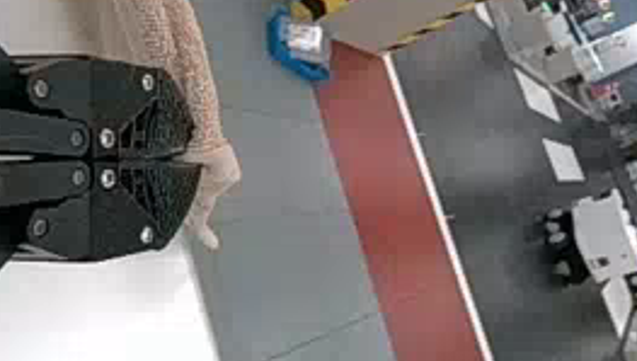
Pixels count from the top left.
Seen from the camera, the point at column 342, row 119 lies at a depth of 2.4 meters.
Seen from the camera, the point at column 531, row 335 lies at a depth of 3.4 meters.
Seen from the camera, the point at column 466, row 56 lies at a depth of 4.6 meters.
